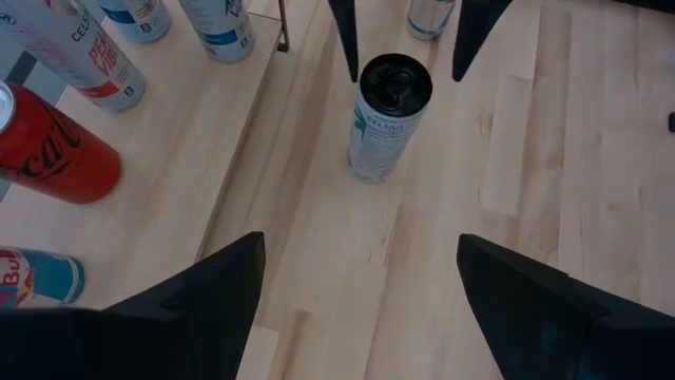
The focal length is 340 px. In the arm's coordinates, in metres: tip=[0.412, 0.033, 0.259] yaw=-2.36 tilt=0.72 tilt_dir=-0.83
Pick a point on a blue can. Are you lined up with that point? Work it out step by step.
Blue can: pixel (40, 274)
Going straight down, the gripper lands at: (342, 303)
Error right in the image ≈ -0.236 m
Error up in the image ≈ 0.013 m
Image right, in the arm's axes = (cos(yaw), sin(yaw)) = (cos(-2.36), sin(-2.36)) = (-0.710, -0.704)
Image up, in the arm's axes = (-sin(yaw), cos(yaw)) = (0.704, -0.710)
Move = error right × image right + error up × image up = -0.236 × (-0.710, -0.704) + 0.013 × (0.704, -0.710) = (0.177, 0.157) m
Goal = tip + move = (0.412, 0.033) + (0.177, 0.157) = (0.589, 0.190) m
Length of the move = √(0.177² + 0.157²) = 0.237 m
Lined up (within 0.02 m)? 0.237 ≥ 0.02, so no
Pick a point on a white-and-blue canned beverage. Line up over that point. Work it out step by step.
White-and-blue canned beverage: pixel (218, 16)
Going straight down, the gripper lands at: (342, 303)
Error right in the image ≈ -0.119 m
Error up in the image ≈ 0.245 m
Image right, in the arm's axes = (cos(yaw), sin(yaw)) = (cos(-2.36), sin(-2.36)) = (-0.710, -0.704)
Image up, in the arm's axes = (-sin(yaw), cos(yaw)) = (0.704, -0.710)
Move = error right × image right + error up × image up = -0.119 × (-0.710, -0.704) + 0.245 × (0.704, -0.710) = (0.257, -0.090) m
Goal = tip + move = (0.412, 0.033) + (0.257, -0.090) = (0.669, -0.057) m
Length of the move = √(0.257² + (-0.090)²) = 0.272 m
Lined up before the move (within 0.02 m)? 0.272 ≥ 0.02, so no
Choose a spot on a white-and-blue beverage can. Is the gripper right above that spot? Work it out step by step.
White-and-blue beverage can: pixel (394, 90)
Going straight down, the gripper lands at: (342, 303)
Error right in the image ≈ 0.034 m
Error up in the image ≈ 0.141 m
Image right, in the arm's axes = (cos(yaw), sin(yaw)) = (cos(-2.36), sin(-2.36)) = (-0.710, -0.704)
Image up, in the arm's axes = (-sin(yaw), cos(yaw)) = (0.704, -0.710)
Move = error right × image right + error up × image up = 0.034 × (-0.710, -0.704) + 0.141 × (0.704, -0.710) = (0.075, -0.124) m
Goal = tip + move = (0.412, 0.033) + (0.075, -0.124) = (0.487, -0.091) m
Length of the move = √(0.075² + (-0.124)²) = 0.145 m
Lined up (within 0.02 m)? 0.145 ≥ 0.02, so no
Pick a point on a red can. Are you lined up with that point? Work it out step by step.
Red can: pixel (57, 159)
Going straight down, the gripper lands at: (342, 303)
Error right in the image ≈ -0.222 m
Error up in the image ≈ 0.095 m
Image right, in the arm's axes = (cos(yaw), sin(yaw)) = (cos(-2.36), sin(-2.36)) = (-0.710, -0.704)
Image up, in the arm's axes = (-sin(yaw), cos(yaw)) = (0.704, -0.710)
Move = error right × image right + error up × image up = -0.222 × (-0.710, -0.704) + 0.095 × (0.704, -0.710) = (0.224, 0.089) m
Goal = tip + move = (0.412, 0.033) + (0.224, 0.089) = (0.636, 0.122) m
Length of the move = √(0.224² + 0.089²) = 0.241 m
Lined up (within 0.02 m)? 0.241 ≥ 0.02, so no
